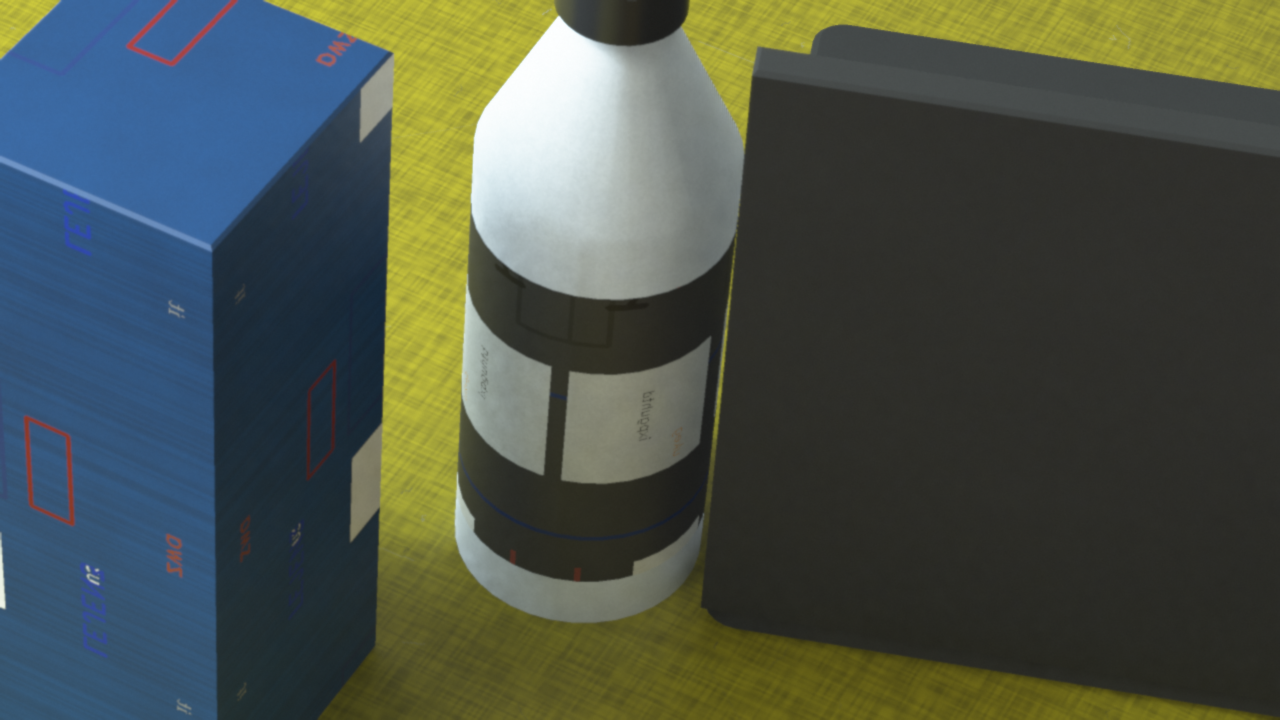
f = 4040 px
[request] Estimate how far from the lens the spot at (698,178) is. Give it in millimetres.
[reply] 906 mm
[request] how far is it the spot at (846,546) to the spot at (1171,534)
Give it in millimetres.
[reply] 78 mm
[request] Report the depth value at the spot at (799,338). Give it in millimetres.
[reply] 891 mm
[request] How far is the spot at (695,206) from where the picture was taken, in millimetres?
[reply] 907 mm
[request] Camera distance of the spot at (1171,534), in millimetres?
[reply] 928 mm
[request] Find the distance between the spot at (698,178) and the spot at (695,206). Give it in millimetres.
[reply] 6 mm
[request] Checking: how far is the spot at (799,338) from the spot at (272,122), in millimetres?
[reply] 134 mm
